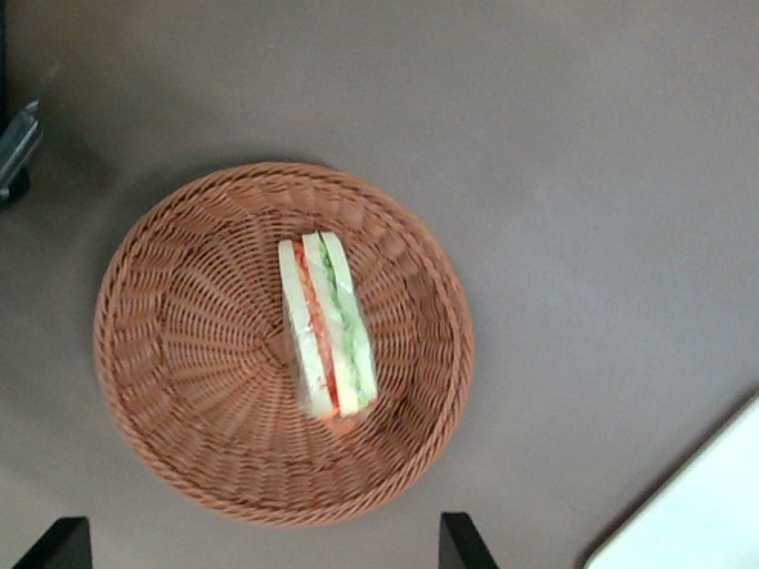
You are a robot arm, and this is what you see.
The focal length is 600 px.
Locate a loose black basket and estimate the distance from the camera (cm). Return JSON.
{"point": null, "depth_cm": null}
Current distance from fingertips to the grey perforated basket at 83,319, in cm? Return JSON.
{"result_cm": null}
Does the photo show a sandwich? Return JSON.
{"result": true}
